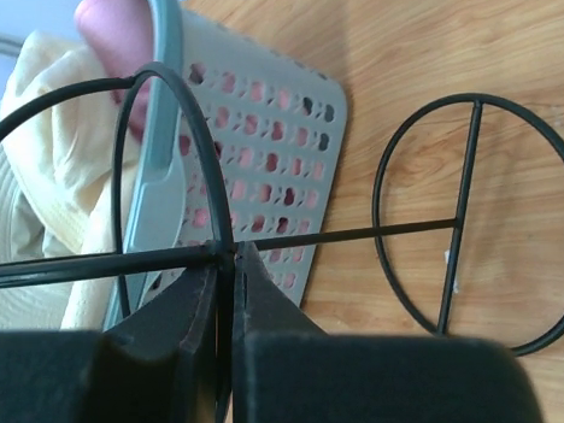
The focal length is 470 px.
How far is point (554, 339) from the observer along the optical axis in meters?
0.239

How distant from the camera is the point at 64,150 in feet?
0.793

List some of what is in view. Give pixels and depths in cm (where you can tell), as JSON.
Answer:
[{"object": "cream hat", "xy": [50, 134], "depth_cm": 25.2}, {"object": "black wire stand", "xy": [459, 223]}, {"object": "pink hat", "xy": [116, 19], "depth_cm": 28.4}]

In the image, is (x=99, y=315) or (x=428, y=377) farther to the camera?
(x=99, y=315)

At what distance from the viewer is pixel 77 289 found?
274 mm

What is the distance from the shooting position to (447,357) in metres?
0.034

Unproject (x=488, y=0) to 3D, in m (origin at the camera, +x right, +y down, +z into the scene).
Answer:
(0.125, -0.128, 0.286)

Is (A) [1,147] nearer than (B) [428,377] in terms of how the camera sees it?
No

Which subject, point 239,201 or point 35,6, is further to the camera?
point 35,6

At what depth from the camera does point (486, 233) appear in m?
0.275

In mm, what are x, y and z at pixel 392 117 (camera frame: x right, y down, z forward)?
(79, -68, 340)

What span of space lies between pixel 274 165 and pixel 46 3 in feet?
2.106

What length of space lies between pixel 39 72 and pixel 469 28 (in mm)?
261

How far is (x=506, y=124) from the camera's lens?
0.889ft

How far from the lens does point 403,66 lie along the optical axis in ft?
1.101

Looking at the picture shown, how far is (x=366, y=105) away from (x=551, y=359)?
206mm

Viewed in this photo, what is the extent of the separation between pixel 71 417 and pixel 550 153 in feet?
0.892

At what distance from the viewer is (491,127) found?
0.912ft
